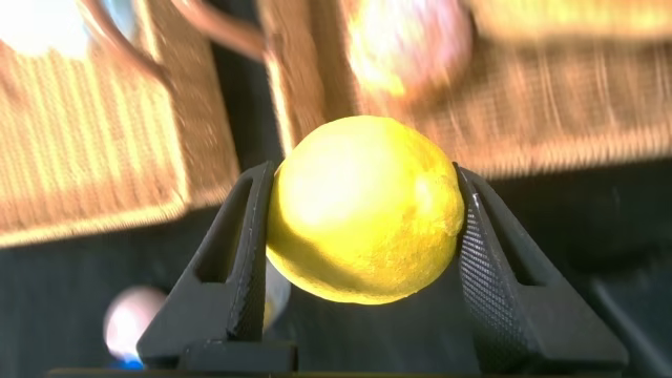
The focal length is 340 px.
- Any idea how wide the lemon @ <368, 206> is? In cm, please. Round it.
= 6
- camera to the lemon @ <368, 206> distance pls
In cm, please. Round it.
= 10
